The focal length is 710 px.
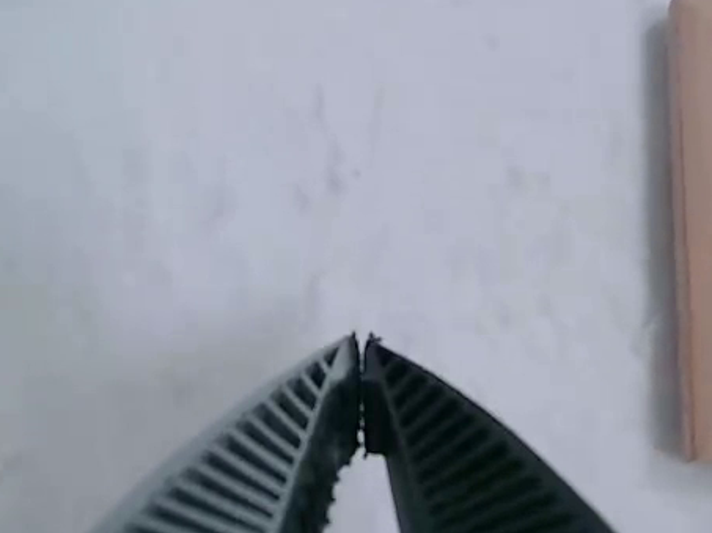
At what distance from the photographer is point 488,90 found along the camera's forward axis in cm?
19.4

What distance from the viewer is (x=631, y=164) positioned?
186 mm

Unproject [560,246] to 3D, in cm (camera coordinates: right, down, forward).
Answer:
(5.3, -0.5, 18.2)

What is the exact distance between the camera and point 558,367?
17.5cm

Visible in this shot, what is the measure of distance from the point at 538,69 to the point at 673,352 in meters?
0.08

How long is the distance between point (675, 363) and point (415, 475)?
96mm

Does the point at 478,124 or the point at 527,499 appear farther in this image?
the point at 478,124

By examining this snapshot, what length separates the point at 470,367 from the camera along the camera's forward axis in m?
0.18

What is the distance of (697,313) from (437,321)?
61 mm

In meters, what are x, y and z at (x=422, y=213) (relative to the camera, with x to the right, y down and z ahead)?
(0.017, -0.014, 0.187)

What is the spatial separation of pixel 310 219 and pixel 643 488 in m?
0.10

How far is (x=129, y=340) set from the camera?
0.18 m

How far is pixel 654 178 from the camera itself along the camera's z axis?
0.18 metres

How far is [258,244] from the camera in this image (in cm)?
18.9

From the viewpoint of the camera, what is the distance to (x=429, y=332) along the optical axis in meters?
0.18

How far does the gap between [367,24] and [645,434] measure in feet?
0.43

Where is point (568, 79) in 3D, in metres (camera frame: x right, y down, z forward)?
(0.059, -0.052, 0.193)

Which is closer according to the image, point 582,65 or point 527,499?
point 527,499

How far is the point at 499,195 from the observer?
0.19m

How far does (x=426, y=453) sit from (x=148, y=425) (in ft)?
0.31
